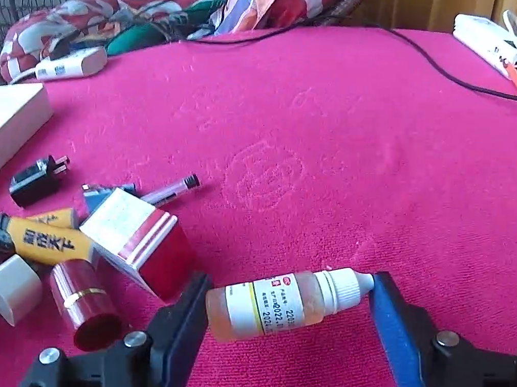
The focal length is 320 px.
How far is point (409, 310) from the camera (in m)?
0.091
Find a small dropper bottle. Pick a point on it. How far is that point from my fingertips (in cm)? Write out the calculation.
Where the fingertips would meet: at (293, 281), depth: about 12.9 cm
Small dropper bottle: at (274, 306), depth: about 10.4 cm
Forward = object depth - fingertip depth = 10.4 - 12.9 = -2.5 cm
Right of the fingertips: about -0.7 cm
Down from the fingertips: about 0.2 cm
Total distance = sqrt(forward^2 + right^2 + down^2) = sqrt((-2.5)^2 + (-0.7)^2 + 0.2^2) = 2.6 cm
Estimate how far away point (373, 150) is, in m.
0.220
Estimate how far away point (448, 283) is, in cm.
14.7
